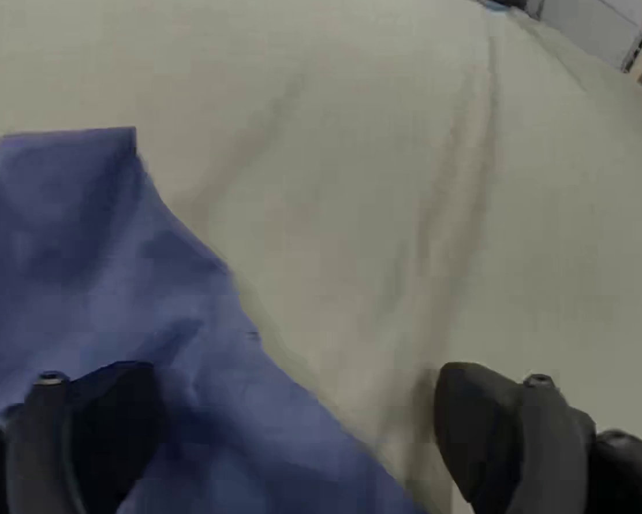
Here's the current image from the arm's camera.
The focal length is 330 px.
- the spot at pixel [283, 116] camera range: 15.9 cm.
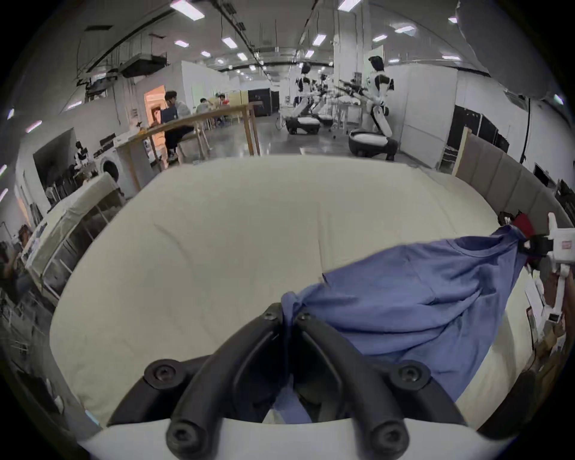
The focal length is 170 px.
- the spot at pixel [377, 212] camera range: 46.1 cm.
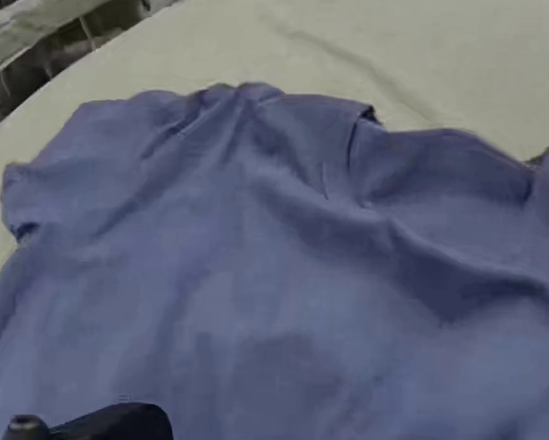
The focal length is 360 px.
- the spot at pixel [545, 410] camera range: 11.3 cm.
